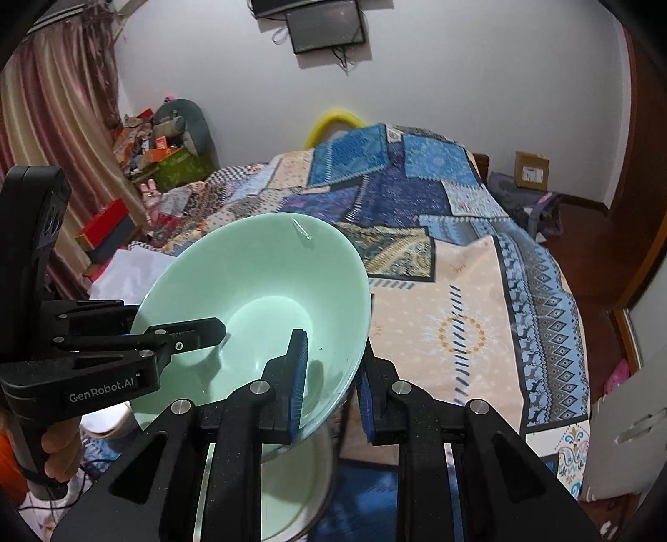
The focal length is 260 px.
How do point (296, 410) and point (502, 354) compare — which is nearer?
point (296, 410)

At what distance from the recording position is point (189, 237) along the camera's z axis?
0.832m

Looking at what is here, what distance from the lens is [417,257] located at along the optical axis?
1.033 ft

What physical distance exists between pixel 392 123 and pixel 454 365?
146.8cm

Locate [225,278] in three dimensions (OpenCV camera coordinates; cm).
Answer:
(-7.0, 0.1, 17.0)

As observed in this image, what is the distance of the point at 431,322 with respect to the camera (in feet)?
0.871

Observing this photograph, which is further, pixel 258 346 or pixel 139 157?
pixel 139 157

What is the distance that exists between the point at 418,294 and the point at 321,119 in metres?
1.431

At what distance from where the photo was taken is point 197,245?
161mm

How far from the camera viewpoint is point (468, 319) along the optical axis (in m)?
0.256

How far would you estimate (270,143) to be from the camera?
152.1cm

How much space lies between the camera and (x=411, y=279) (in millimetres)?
310

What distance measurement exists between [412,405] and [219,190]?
1132 millimetres

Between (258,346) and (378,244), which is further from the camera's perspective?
(378,244)

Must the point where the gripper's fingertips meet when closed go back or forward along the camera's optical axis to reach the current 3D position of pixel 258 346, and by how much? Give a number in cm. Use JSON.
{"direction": "forward", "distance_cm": 2.3}

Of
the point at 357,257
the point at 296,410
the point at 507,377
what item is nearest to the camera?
the point at 296,410

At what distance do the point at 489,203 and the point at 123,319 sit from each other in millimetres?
618

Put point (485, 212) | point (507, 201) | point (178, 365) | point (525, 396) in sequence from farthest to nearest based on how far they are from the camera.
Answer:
point (507, 201) > point (485, 212) > point (525, 396) > point (178, 365)

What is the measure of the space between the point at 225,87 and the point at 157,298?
5.733 feet

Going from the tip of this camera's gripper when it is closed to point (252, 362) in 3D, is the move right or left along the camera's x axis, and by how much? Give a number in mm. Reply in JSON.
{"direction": "left", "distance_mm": 46}

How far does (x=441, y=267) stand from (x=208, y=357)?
279 mm

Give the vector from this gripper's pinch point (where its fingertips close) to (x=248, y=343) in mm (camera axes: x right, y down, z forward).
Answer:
(-51, 6, 26)

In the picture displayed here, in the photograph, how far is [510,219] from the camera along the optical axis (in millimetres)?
391

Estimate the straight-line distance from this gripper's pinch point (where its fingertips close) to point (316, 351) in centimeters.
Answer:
1.0

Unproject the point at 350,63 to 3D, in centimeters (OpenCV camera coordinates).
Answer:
(13.3, -118.0, 105.2)

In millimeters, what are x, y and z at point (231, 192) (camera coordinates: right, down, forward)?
(-390, -351, 977)

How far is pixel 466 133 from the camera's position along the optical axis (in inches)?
46.71
